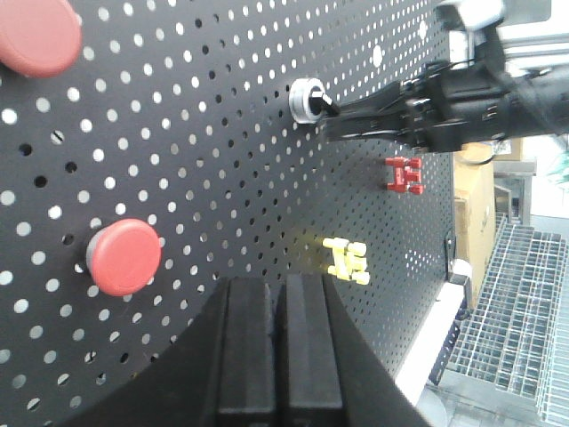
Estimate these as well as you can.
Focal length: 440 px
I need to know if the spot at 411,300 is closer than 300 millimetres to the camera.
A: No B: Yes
A
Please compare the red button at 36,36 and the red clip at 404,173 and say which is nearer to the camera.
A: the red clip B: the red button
B
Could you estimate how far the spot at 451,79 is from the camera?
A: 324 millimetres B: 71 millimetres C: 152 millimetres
A
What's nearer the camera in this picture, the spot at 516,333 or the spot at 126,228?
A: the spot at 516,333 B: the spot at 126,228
B
